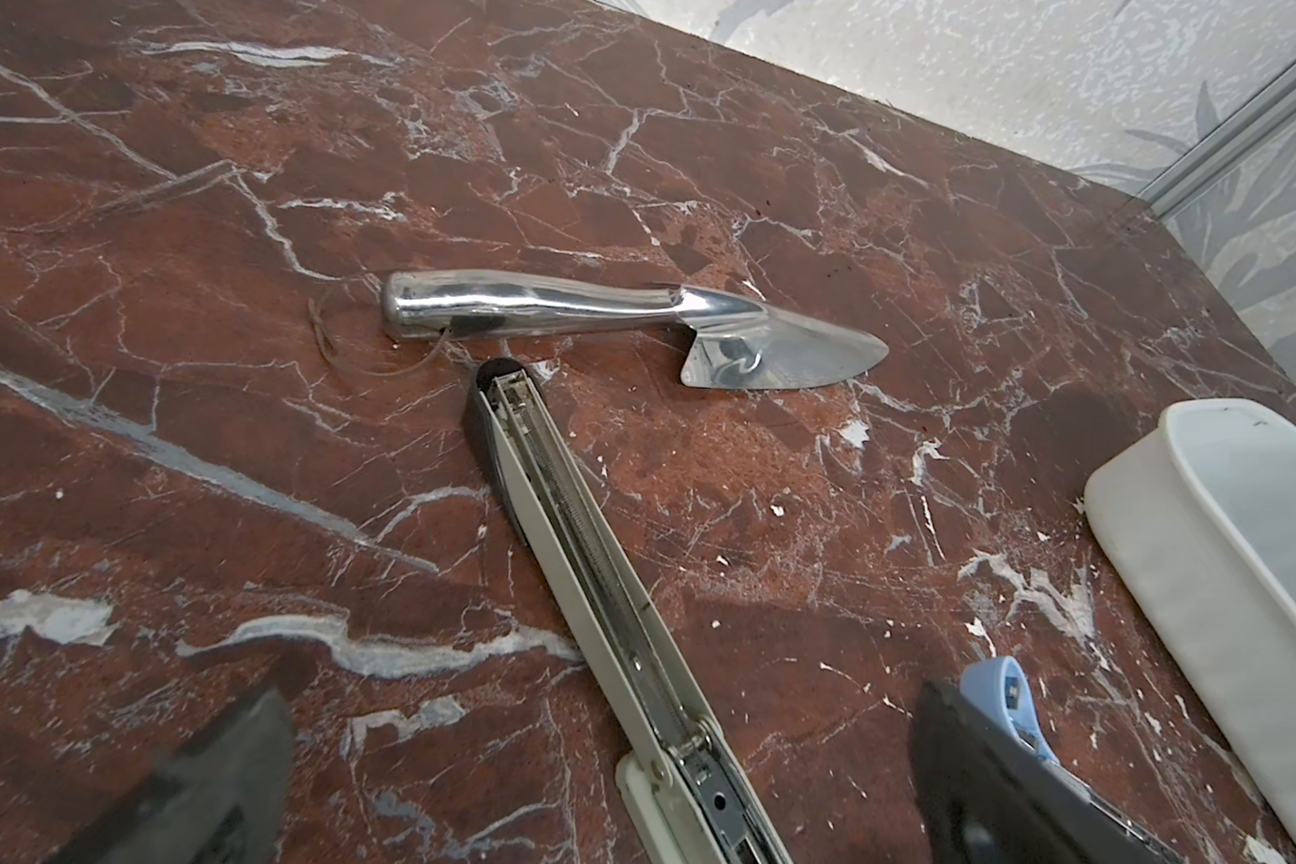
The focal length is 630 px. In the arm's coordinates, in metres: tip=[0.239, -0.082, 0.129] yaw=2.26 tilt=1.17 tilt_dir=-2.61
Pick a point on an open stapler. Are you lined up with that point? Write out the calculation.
Open stapler: pixel (563, 521)
Where the gripper would land, going straight down: (439, 815)
Offset right in the image ~ 0.026 m
Offset up in the image ~ 0.079 m
Image right, in the arm's axes = (cos(yaw), sin(yaw)) = (cos(2.26), sin(2.26)) = (-0.636, 0.772)
Image up, in the arm's axes = (-sin(yaw), cos(yaw)) = (-0.772, -0.636)
Move = offset right * image right + offset up * image up = 0.026 * (-0.636, 0.772) + 0.079 * (-0.772, -0.636) = (-0.078, -0.030) m
Goal = tip + move = (0.239, -0.082) + (-0.078, -0.030) = (0.161, -0.112) m
Length of the move = sqrt((-0.078)**2 + (-0.030)**2) = 0.084 m
Lined up (within 0.02 m)? 0.084 >= 0.02, so no
